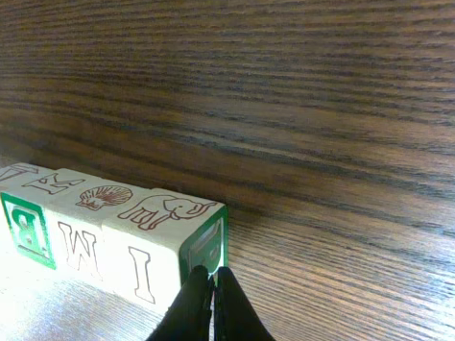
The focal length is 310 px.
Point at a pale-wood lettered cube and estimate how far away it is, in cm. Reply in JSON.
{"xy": [167, 231], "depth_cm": 9.3}
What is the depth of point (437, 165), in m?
0.07
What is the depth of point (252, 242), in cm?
10.9
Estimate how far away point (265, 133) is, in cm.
9.4
